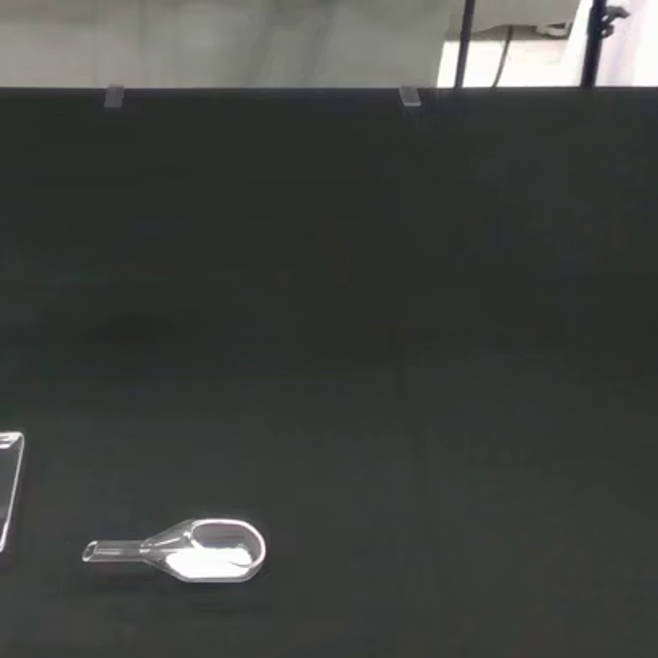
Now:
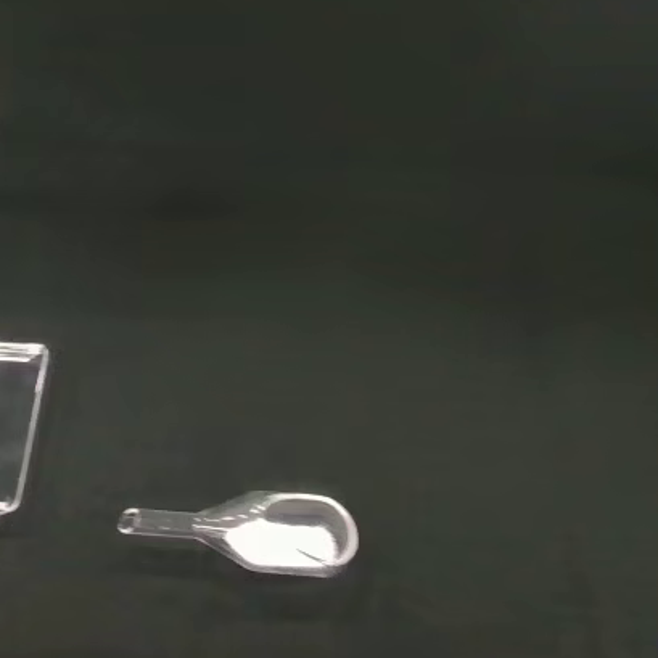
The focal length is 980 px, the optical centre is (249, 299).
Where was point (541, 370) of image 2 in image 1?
[410, 428]
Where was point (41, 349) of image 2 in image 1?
[18, 436]
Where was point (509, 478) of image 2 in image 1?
[386, 506]
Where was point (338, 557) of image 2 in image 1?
[252, 564]
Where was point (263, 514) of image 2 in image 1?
[193, 537]
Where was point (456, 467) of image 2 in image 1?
[345, 501]
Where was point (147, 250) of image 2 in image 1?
[100, 360]
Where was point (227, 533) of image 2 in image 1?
[167, 556]
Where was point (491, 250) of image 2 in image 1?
[371, 344]
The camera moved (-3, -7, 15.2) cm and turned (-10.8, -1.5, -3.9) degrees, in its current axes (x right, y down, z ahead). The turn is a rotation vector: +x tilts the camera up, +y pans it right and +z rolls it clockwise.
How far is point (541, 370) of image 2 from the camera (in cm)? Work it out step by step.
Same point in image 1: (410, 428)
Lens distortion: small
Corrected for the turn = (410, 428) rotated by (10.8, 1.5, 3.9) degrees = (432, 254)
Disparity in y = 254 - 370 = -116 px
Pixels from centre = 254 - 299 = -45 px
Depth = (focal length · move down - pixels from centre · move ahead) / disparity = (980 · (-7) - (-45) · 15.2) / (-116) = (-6860 - (-684)) / (-116) = -6176 / (-116) = 53.2 cm
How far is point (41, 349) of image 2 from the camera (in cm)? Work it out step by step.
Same point in image 1: (18, 436)
Lens distortion: small
Corrected for the turn = (18, 436) rotated by (10.8, 1.5, 3.9) degrees = (44, 235)
Disparity in y = 235 - 349 = -114 px
Pixels from centre = 235 - 299 = -64 px
Depth = (focal length · move down - pixels from centre · move ahead) / disparity = (980 · (-7) - (-64) · 15.2) / (-114) = (-6860 - (-972.8)) / (-114) = -5887.2 / (-114) = 51.6 cm
